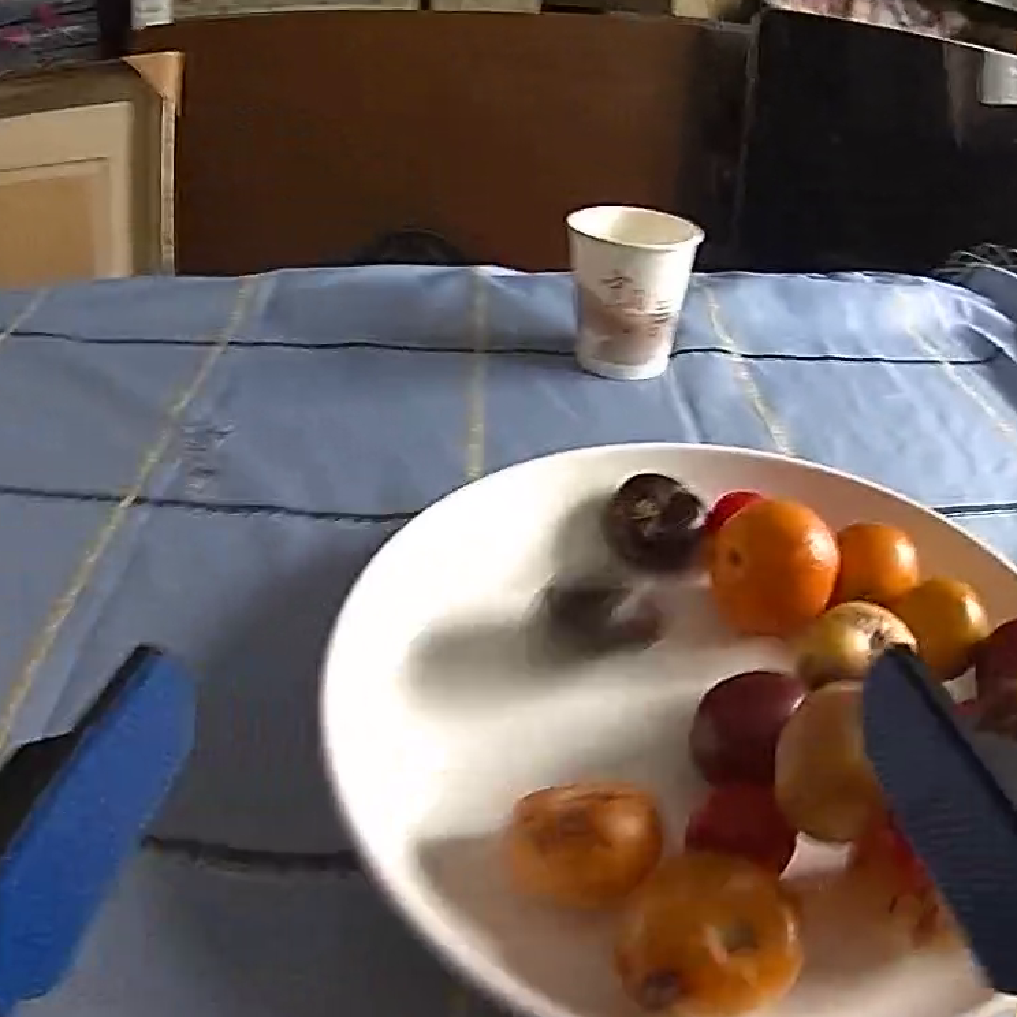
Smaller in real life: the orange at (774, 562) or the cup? orange
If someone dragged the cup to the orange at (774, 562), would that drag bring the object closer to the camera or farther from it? closer
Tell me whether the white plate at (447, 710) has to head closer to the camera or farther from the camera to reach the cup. farther
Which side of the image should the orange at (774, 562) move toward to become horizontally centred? left
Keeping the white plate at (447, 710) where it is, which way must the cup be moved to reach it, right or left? left
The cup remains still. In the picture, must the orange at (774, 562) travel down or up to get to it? up
